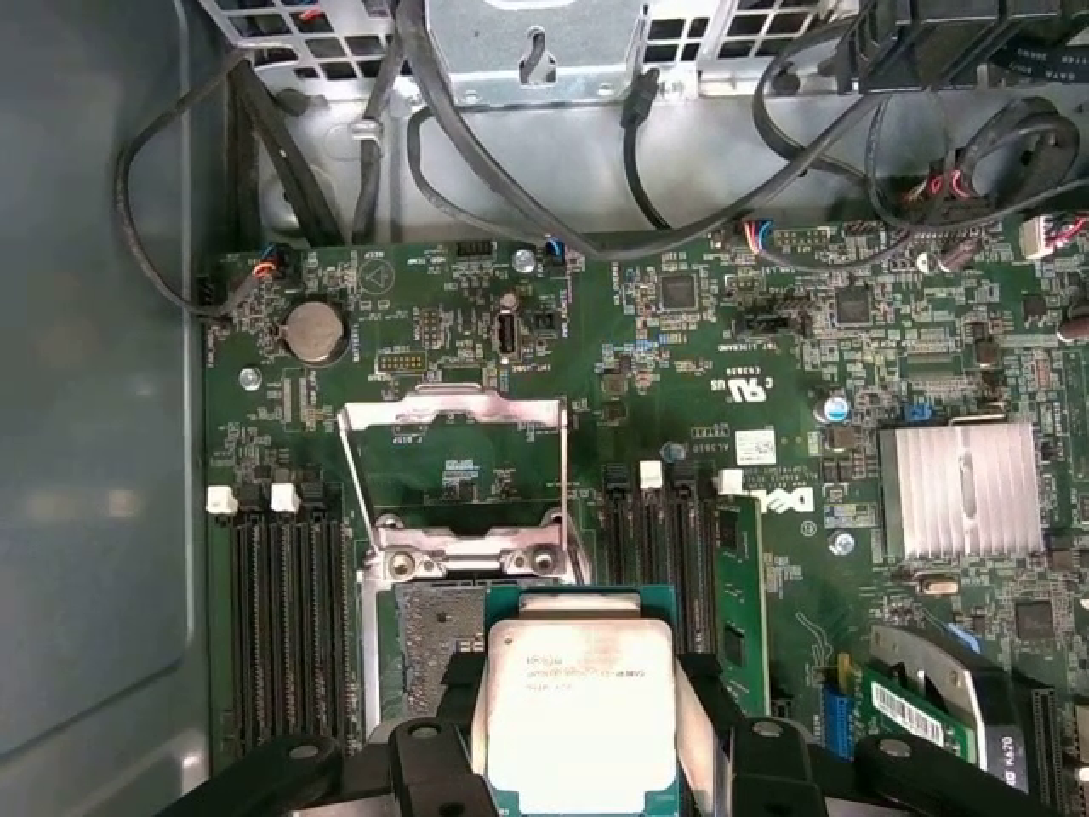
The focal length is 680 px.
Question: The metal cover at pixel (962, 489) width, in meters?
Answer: about 0.047 m

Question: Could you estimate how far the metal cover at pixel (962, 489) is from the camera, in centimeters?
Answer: about 21.2 cm

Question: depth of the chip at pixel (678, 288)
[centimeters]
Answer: about 22.7 cm

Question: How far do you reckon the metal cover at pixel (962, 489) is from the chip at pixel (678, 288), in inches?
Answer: about 4.4 in

